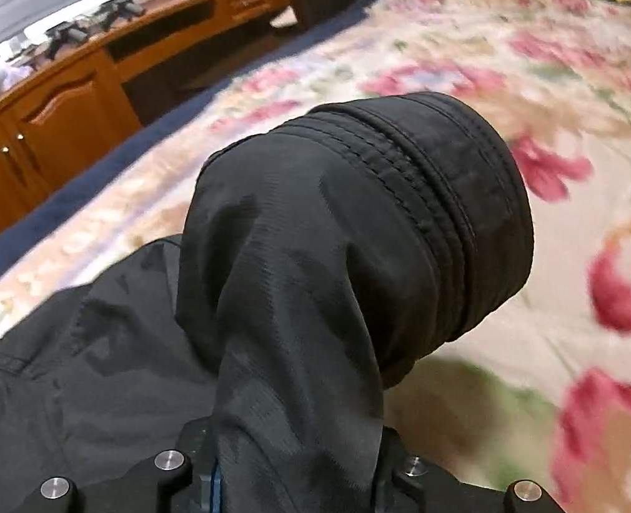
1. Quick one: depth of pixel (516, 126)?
Pixel (516, 126) sits about 360 mm away.
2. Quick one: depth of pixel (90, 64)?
Pixel (90, 64) sits about 909 mm away.
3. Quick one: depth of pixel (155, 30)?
Pixel (155, 30) sits about 1087 mm away.
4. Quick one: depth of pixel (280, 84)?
Pixel (280, 84) sits about 645 mm away.
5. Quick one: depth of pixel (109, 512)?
Pixel (109, 512) sits about 55 mm away.
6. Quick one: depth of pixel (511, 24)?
Pixel (511, 24) sits about 747 mm away.
